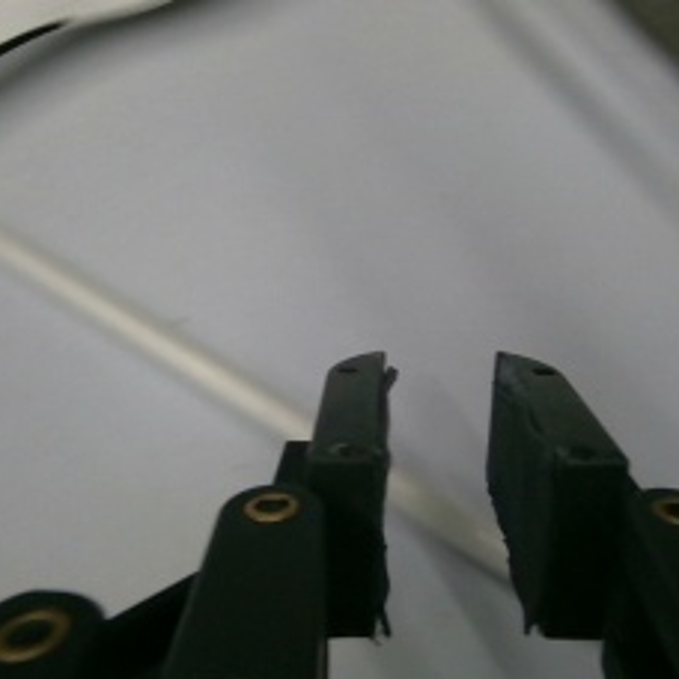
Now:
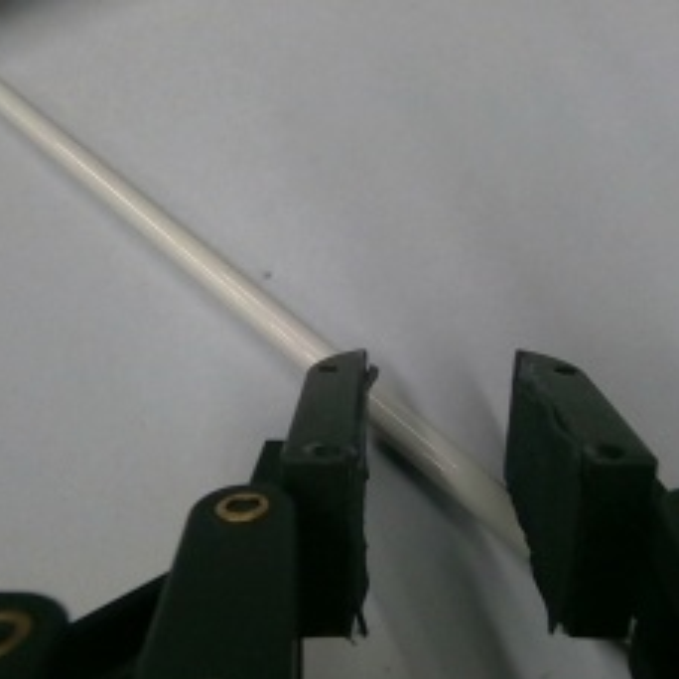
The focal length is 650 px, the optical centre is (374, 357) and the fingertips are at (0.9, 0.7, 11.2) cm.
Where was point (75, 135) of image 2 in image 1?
[9, 229]
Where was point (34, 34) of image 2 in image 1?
out of view
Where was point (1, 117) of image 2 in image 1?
out of view
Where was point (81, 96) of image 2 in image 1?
[11, 196]
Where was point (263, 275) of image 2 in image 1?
[182, 320]
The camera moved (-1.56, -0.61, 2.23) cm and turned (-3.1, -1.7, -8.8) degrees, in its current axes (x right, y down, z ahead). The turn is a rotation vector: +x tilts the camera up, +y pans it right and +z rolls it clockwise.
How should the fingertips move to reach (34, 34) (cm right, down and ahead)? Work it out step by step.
In image 1: out of view, so can't triangulate
Depth by eye: about 13.2 cm
Right of the camera = (x - centre x) * depth / focal length = (34 - 374) * 13.2 / 650 = -6.9 cm
Down from the camera = (y - centre y) * depth / focal length = (34 - 357) * 13.2 / 650 = -6.6 cm
Offset = (right, down, depth) - fingertips = (-6.9, -6.6, 13.2) - (0.9, 0.7, 11.2) = (-7.8, -7.3, 2.0) cm
If I closed now, would that point be between the fingertips? no
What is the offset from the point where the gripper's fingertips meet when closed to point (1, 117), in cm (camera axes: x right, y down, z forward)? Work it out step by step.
In image 1: out of view, so can't triangulate
Depth by eye: about 12.6 cm
Right of the camera = (x - centre x) * depth / focal length = (1 - 374) * 12.6 / 650 = -7.2 cm
Down from the camera = (y - centre y) * depth / focal length = (117 - 357) * 12.6 / 650 = -4.7 cm
Offset = (right, down, depth) - fingertips = (-7.2, -4.7, 12.6) - (0.9, 0.7, 11.2) = (-8.1, -5.4, 1.4) cm
If I closed now, would that point be between the fingertips? no
